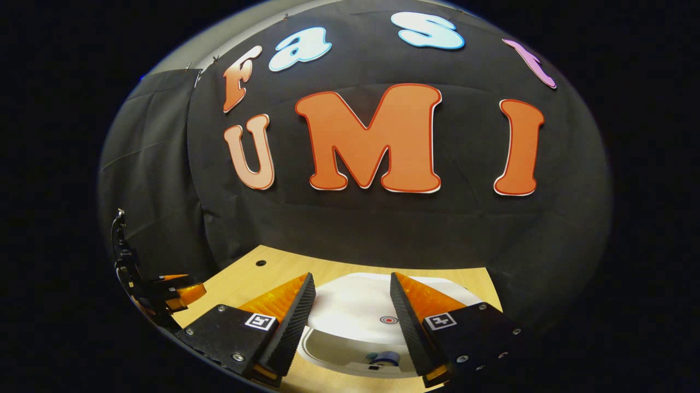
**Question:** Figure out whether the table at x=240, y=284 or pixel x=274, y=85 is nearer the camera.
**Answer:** Pixel x=274, y=85

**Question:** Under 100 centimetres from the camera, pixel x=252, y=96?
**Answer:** Yes

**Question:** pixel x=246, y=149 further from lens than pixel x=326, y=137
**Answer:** Yes

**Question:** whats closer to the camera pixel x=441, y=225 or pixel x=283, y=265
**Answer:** Pixel x=441, y=225

